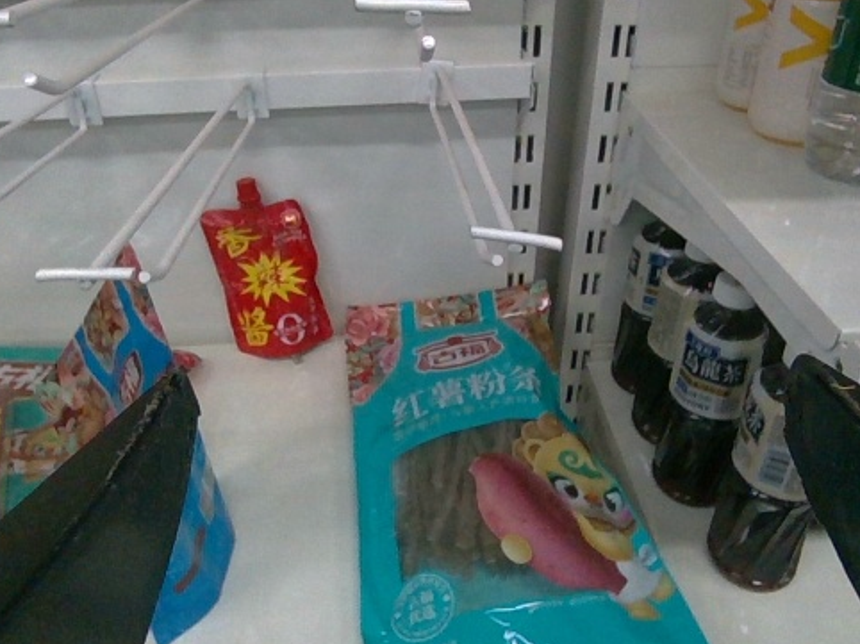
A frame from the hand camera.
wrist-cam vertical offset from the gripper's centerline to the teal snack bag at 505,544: 32.9 centimetres down
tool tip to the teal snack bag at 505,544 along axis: 22.0 centimetres
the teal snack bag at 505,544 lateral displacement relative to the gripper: 4.9 centimetres right
